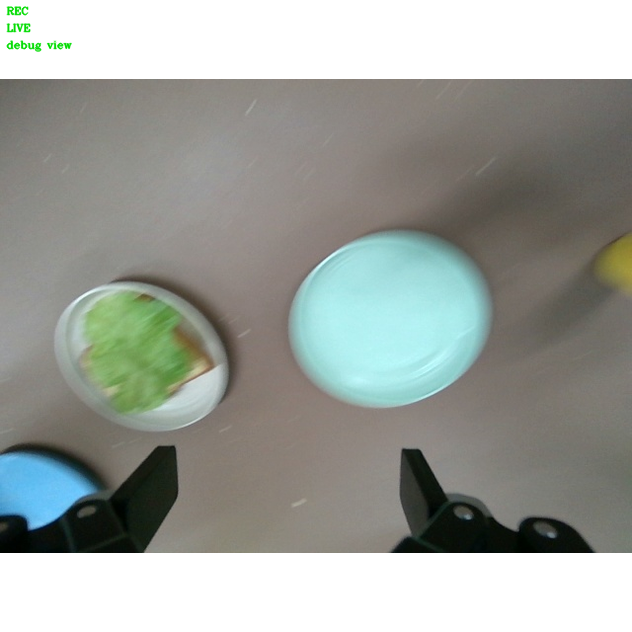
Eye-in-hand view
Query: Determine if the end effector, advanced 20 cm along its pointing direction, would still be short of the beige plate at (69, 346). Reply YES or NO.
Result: YES.
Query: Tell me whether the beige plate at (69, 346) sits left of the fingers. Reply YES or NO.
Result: YES.
